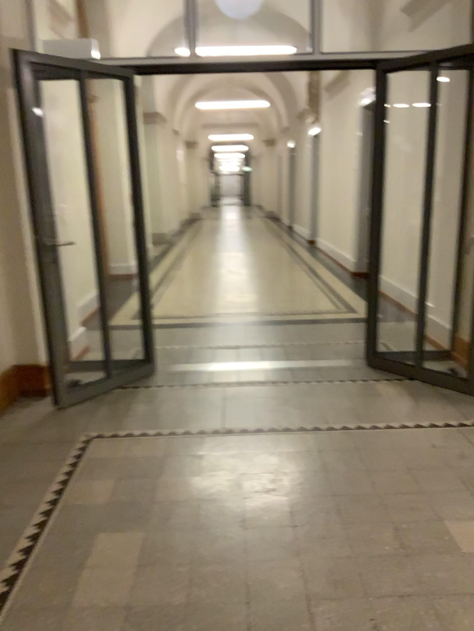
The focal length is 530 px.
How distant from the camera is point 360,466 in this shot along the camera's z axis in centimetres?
257

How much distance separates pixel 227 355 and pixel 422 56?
244 cm

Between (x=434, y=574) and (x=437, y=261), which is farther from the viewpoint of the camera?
(x=437, y=261)

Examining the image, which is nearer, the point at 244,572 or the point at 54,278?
the point at 244,572

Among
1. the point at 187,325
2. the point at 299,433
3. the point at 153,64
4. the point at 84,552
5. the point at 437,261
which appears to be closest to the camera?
the point at 84,552

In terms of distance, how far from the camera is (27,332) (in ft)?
11.7

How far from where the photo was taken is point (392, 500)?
2.29 meters

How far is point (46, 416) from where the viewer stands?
320cm

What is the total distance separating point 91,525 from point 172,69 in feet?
9.38

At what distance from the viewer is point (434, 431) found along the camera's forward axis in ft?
9.45

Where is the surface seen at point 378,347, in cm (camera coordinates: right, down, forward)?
(113, 31, 420)

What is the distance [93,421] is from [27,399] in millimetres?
609

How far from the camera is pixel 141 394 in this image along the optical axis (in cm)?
350

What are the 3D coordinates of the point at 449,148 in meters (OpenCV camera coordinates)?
(1.61, -1.21, 3.99)

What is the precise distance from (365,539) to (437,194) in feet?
9.84

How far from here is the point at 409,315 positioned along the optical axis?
4969mm

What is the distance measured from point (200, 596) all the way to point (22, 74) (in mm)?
3211

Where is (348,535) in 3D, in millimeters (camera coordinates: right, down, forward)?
(439, 888, 2072)

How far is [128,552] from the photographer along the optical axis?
79.5 inches

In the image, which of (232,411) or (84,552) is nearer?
(84,552)

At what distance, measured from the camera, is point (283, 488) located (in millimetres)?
2410

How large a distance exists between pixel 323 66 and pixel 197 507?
2950 mm

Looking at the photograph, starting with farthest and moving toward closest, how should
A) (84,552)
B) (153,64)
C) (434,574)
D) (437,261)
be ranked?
1. (437,261)
2. (153,64)
3. (84,552)
4. (434,574)
